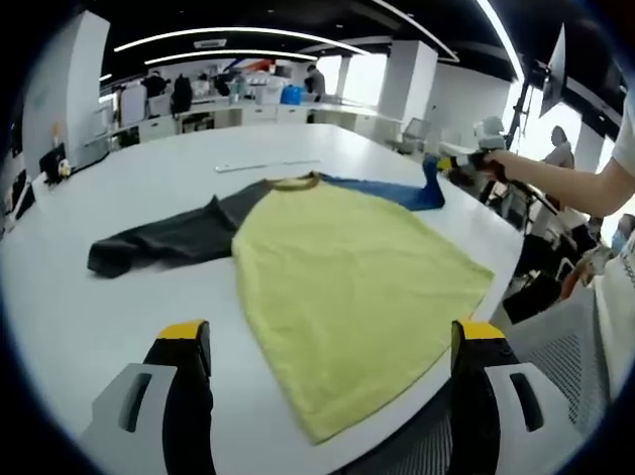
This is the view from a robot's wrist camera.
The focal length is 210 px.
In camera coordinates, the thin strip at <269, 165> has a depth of 53.4 cm.
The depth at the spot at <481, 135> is 28.4 cm.
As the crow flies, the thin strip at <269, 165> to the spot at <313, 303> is 41.7 cm.
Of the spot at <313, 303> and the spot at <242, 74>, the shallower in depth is the spot at <313, 303>.
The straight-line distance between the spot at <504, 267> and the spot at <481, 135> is 27.3 cm.
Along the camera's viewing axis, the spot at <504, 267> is 31.5 cm out.
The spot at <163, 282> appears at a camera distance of 22.0 cm.
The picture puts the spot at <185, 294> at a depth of 21.5 cm.
